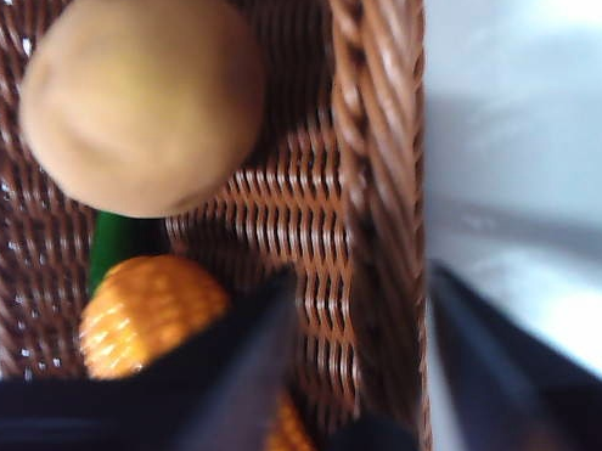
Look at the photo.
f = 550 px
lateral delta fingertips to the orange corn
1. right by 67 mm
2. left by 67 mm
2
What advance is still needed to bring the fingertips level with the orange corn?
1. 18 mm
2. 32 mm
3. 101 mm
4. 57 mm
2
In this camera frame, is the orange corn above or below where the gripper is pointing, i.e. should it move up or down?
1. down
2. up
1
